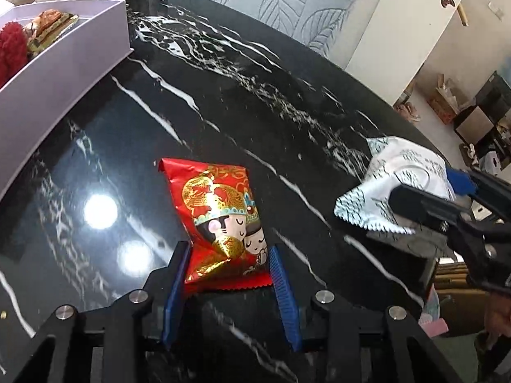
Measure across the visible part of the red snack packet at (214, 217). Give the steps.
Physical span ~ 6.3 cm
Edge pixels: (202, 162), (231, 289)
Span in the image = sqrt((231 - 202)**2 + (289 - 162)**2) = 130 px
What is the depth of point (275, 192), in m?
0.153
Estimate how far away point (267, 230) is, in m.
0.140
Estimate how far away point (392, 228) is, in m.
0.122
